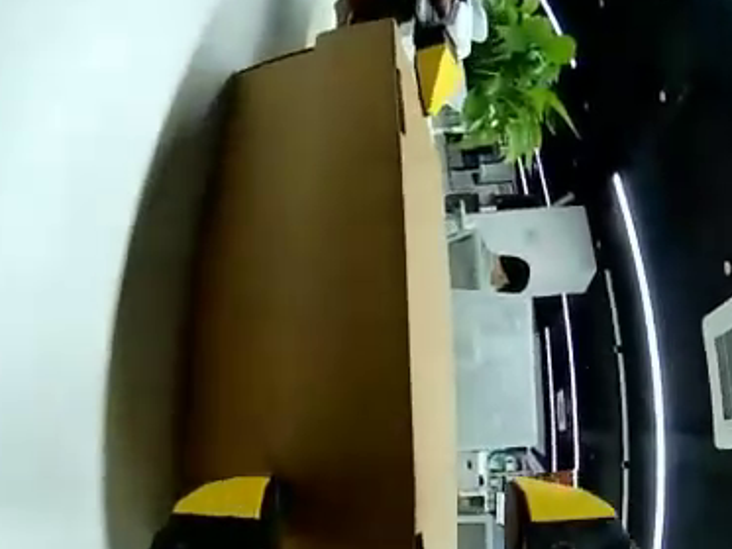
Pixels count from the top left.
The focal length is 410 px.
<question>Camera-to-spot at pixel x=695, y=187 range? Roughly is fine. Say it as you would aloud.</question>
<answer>two hundred fifty-three centimetres</answer>
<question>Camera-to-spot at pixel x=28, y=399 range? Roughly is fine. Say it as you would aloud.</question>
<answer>nine centimetres</answer>
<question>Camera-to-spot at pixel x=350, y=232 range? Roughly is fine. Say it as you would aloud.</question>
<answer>fourteen centimetres</answer>
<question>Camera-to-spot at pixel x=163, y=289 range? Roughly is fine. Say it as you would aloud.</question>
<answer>fifteen centimetres</answer>
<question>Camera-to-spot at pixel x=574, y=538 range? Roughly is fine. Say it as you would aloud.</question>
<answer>seven centimetres</answer>
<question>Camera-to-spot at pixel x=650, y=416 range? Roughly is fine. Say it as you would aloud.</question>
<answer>three hundred forty-four centimetres</answer>
